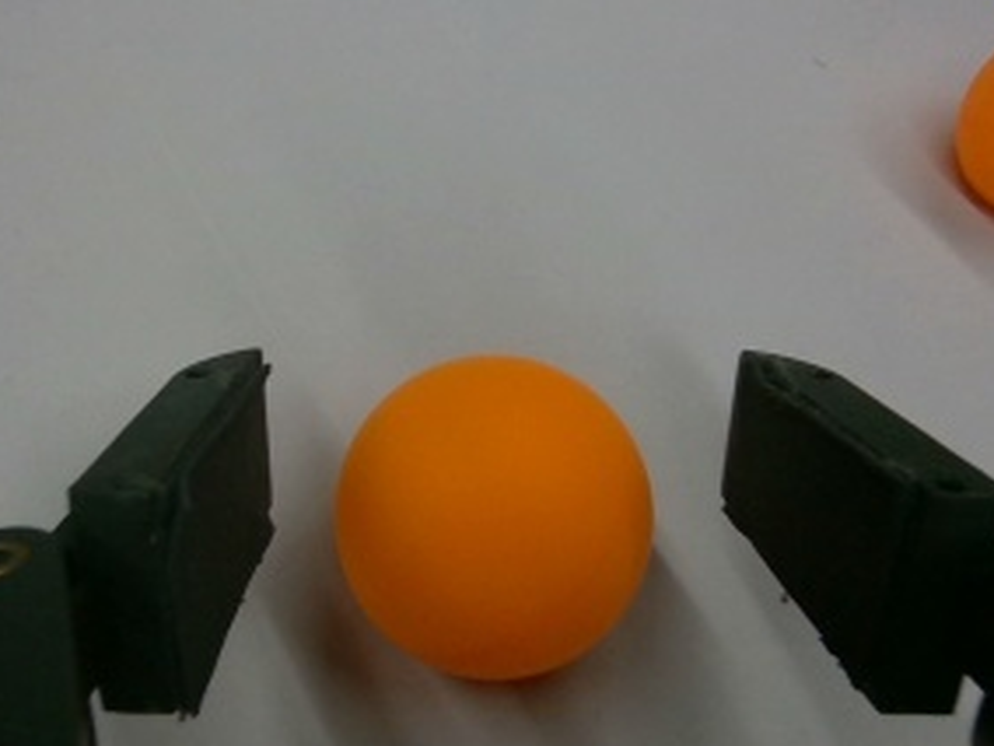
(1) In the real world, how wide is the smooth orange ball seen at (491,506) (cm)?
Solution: The physical width of the smooth orange ball seen at (491,506) comes out to 3.8 centimetres.
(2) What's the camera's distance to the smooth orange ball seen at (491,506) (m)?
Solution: From the viewpoint of this photo, the smooth orange ball seen at (491,506) is 0.082 metres away.
